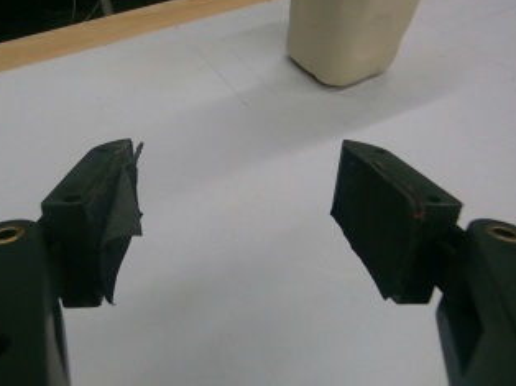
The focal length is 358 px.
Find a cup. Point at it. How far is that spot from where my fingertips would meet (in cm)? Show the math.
Where the fingertips would meet: at (234, 174), depth ≈ 10.8 cm
Cup: at (350, 33), depth ≈ 26.9 cm
Forward = object depth − fingertip depth = 26.9 − 10.8 = 16.1 cm
Right of the fingertips ≈ 9.5 cm
Down from the fingertips ≈ -11.4 cm
Distance = √(forward² + right² + down²) = √(16.1² + 9.5² + (-11.4)²) = 21.9 cm
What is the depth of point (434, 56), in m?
0.349
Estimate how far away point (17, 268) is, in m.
0.064
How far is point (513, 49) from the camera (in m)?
0.353
